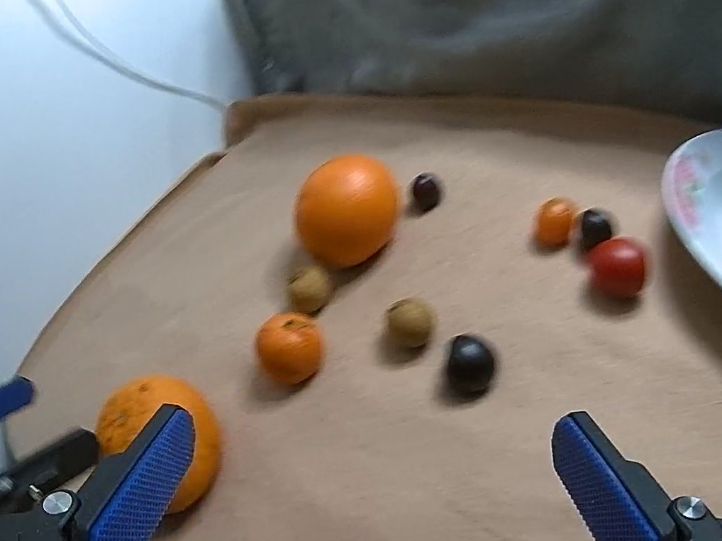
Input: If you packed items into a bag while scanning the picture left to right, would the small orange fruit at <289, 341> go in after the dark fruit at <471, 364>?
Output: no
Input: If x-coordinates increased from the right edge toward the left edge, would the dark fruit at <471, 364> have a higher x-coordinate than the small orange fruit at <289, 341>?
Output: no
